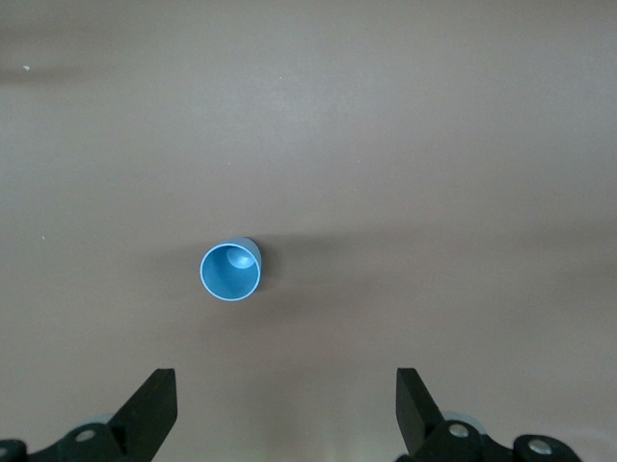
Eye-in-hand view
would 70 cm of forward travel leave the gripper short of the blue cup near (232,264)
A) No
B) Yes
A

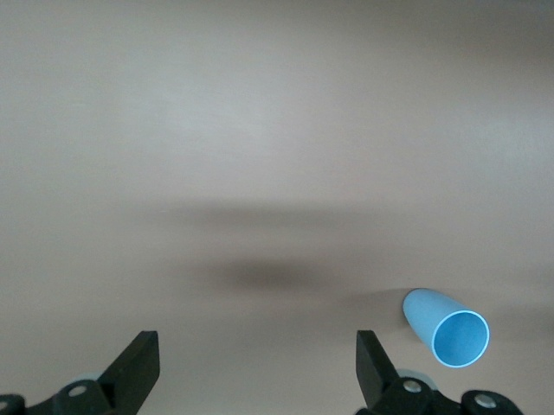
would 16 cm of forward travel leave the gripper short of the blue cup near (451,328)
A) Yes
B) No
A

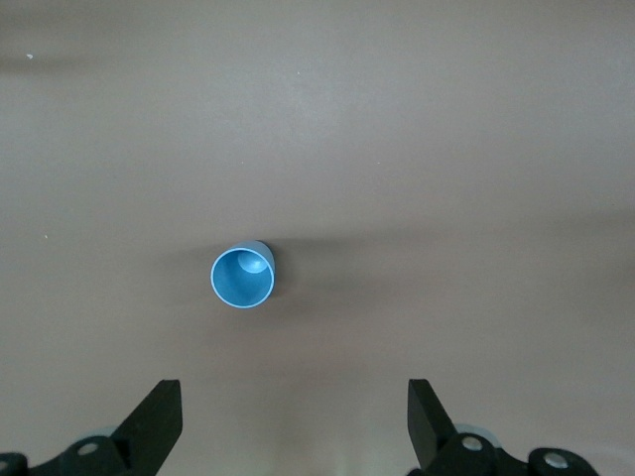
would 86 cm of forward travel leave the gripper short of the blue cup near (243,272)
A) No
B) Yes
A

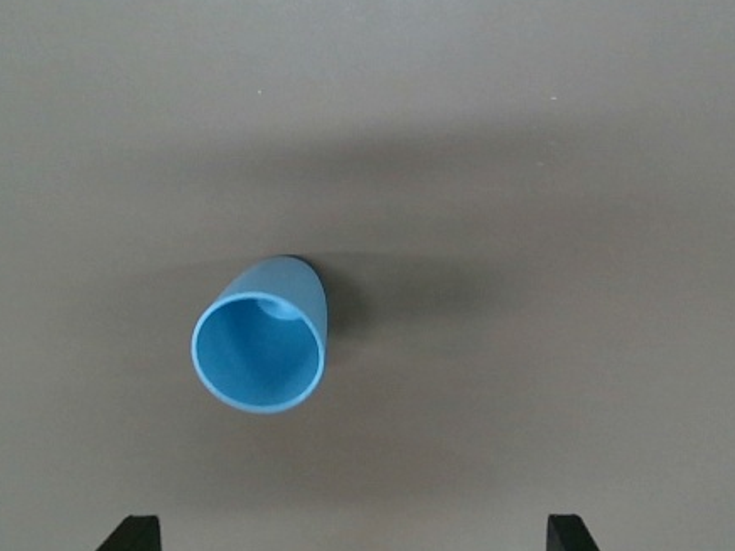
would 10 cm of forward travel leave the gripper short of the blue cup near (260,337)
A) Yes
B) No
A

